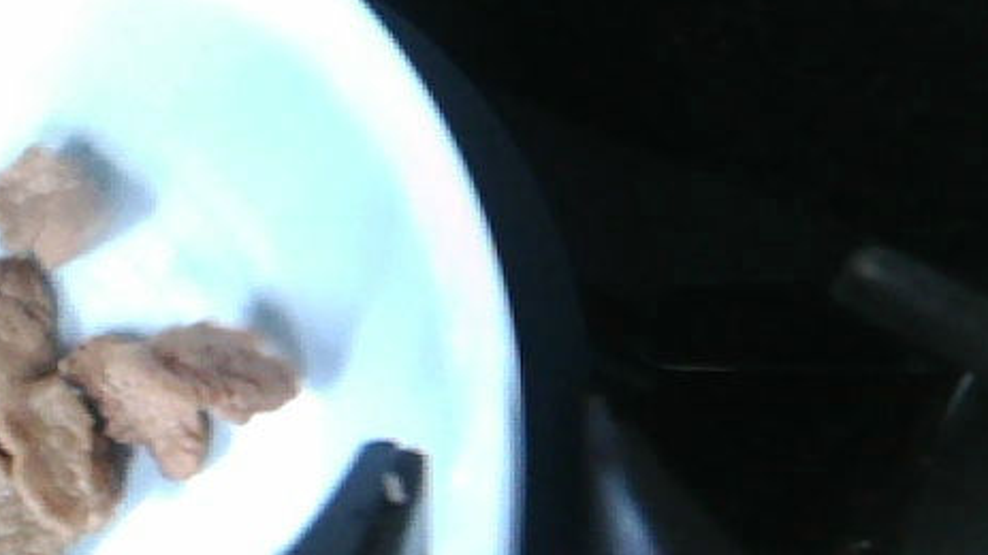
With respect to the gripper tips, the lateral displacement of the meat at (48,208) is 2.8 in left.
Along where the gripper points, the separation between its tips and the meat at (48,208) is 2.3 in.
